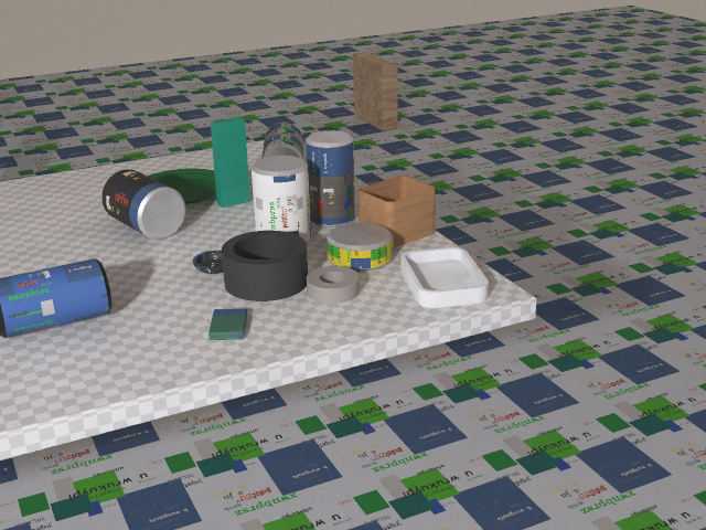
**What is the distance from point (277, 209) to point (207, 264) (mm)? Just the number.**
114

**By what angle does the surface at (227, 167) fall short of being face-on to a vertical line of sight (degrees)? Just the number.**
90

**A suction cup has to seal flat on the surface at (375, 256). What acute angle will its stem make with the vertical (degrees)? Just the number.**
90

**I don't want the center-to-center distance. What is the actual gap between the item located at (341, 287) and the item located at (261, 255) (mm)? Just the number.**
4

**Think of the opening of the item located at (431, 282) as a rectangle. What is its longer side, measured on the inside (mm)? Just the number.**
110

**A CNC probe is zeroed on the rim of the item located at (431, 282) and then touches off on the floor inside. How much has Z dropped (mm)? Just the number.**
15

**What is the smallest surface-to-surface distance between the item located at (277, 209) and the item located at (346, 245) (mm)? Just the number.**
42

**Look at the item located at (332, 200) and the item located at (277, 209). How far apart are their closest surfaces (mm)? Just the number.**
27

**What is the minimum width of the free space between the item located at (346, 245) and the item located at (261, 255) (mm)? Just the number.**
40

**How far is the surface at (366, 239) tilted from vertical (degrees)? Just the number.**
90

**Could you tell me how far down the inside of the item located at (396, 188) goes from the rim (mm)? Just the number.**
63

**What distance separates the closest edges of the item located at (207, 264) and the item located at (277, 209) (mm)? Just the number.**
53

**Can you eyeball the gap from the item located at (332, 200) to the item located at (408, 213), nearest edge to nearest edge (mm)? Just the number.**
31

